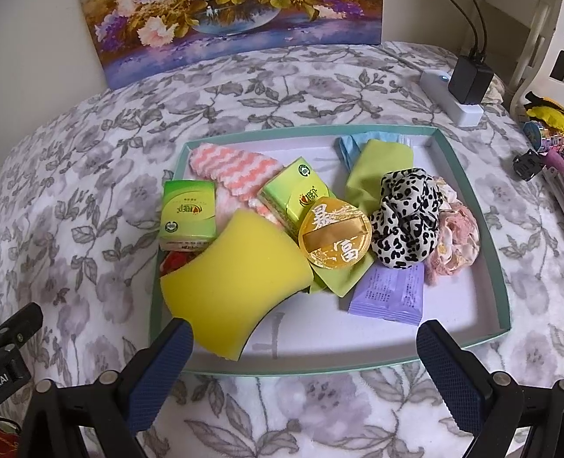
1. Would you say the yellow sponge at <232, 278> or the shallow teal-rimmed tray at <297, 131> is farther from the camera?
That would be the shallow teal-rimmed tray.
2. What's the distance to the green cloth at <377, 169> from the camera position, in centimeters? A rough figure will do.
It's about 24 centimeters away.
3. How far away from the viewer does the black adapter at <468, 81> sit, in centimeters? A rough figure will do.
Roughly 26 centimeters from the viewpoint.
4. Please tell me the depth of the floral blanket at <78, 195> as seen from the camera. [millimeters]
Roughly 317 millimeters.
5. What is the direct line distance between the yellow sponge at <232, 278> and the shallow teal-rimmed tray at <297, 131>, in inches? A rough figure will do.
Looks like 7 inches.
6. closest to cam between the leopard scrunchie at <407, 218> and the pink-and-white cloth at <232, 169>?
The closer one is the leopard scrunchie.
